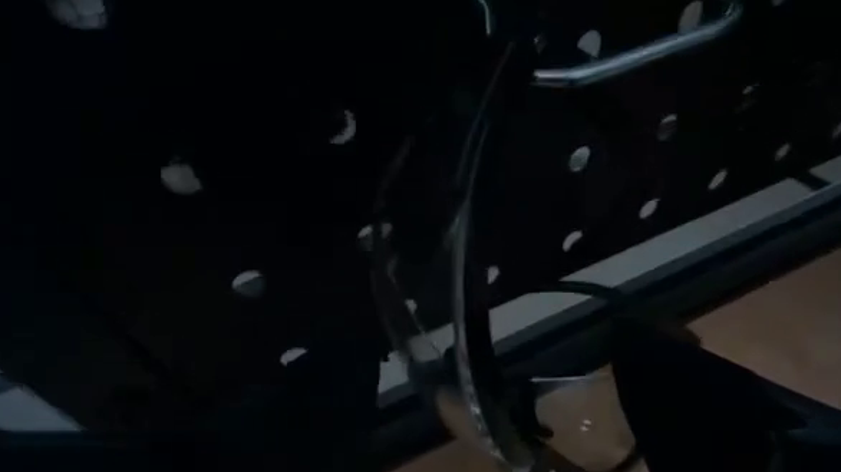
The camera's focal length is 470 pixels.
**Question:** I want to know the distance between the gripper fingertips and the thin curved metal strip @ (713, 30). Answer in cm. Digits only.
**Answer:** 10.0

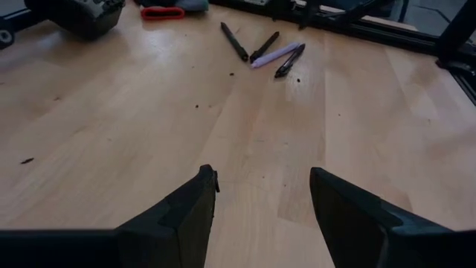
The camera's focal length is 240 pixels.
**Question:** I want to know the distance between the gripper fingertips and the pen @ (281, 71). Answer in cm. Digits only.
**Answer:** 28.5

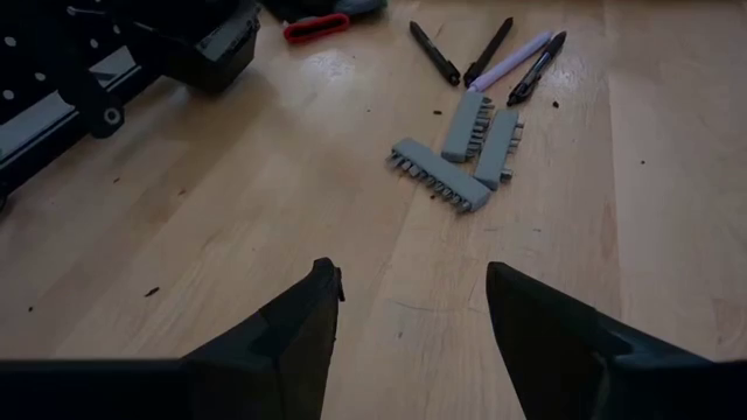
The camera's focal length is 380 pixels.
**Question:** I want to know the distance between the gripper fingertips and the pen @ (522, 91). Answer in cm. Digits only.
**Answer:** 27.2

